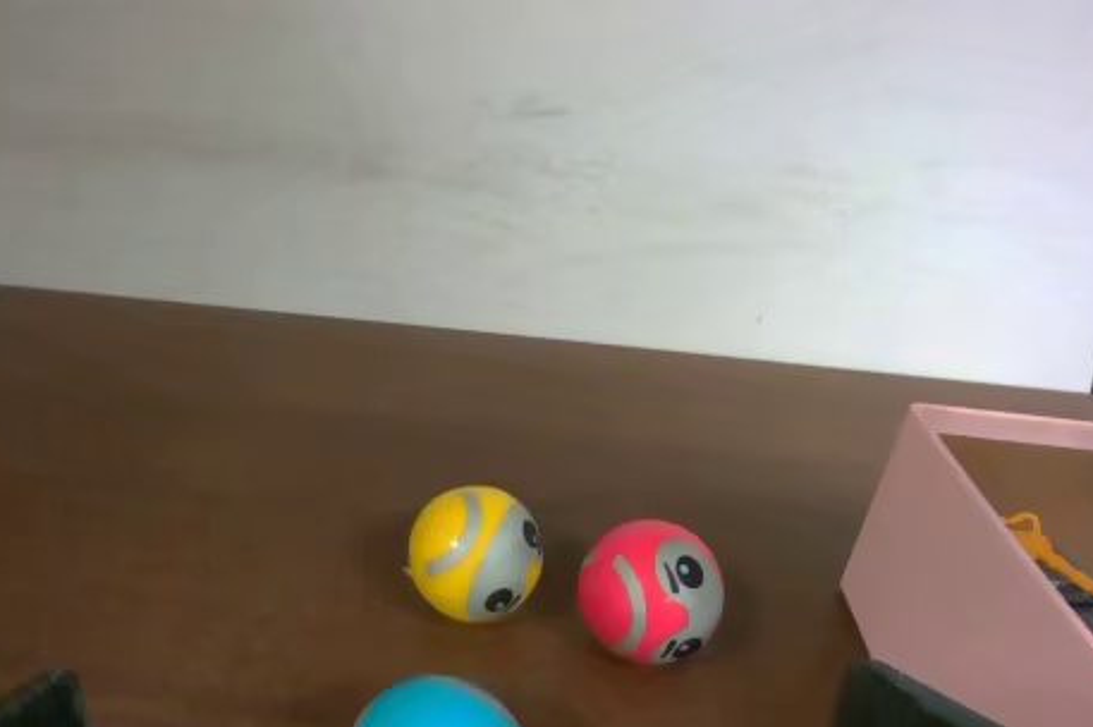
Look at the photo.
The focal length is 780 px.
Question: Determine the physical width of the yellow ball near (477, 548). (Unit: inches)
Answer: 2.2 in

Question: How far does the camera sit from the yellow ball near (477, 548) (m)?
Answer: 0.321 m

